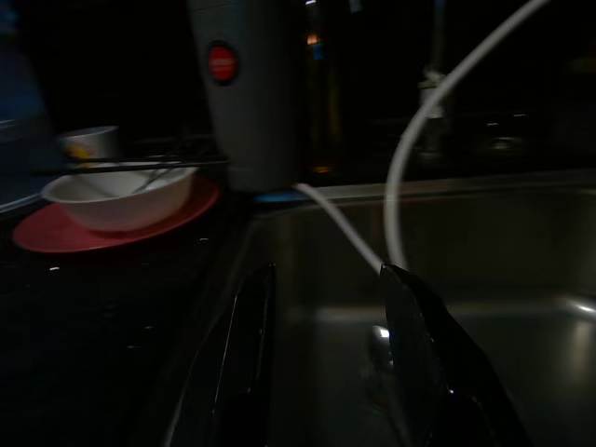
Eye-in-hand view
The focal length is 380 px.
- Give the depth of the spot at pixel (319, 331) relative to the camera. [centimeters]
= 55.4
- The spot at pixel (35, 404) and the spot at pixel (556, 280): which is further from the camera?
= spot at pixel (556, 280)
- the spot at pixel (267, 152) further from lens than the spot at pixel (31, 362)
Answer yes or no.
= yes
